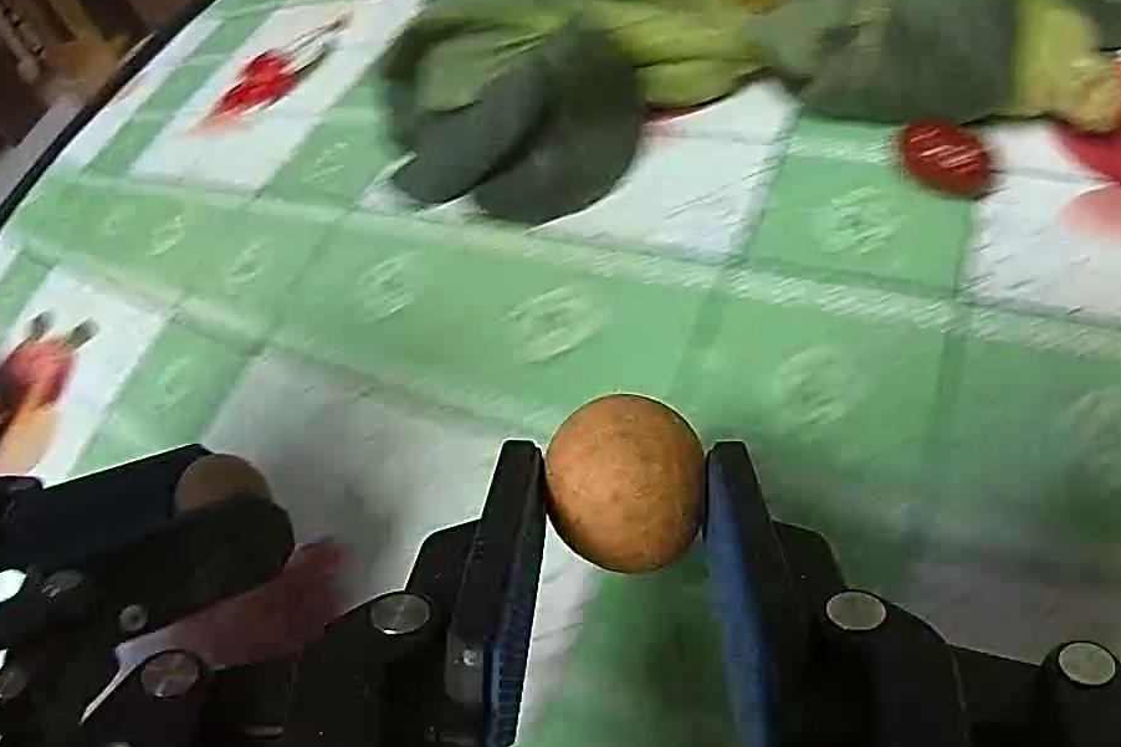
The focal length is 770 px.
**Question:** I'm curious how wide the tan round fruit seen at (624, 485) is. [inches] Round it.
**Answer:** approx. 1 inch

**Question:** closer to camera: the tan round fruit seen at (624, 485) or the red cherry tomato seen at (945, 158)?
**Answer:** the tan round fruit

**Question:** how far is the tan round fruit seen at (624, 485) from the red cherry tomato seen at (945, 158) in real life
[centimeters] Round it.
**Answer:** approx. 13 centimeters

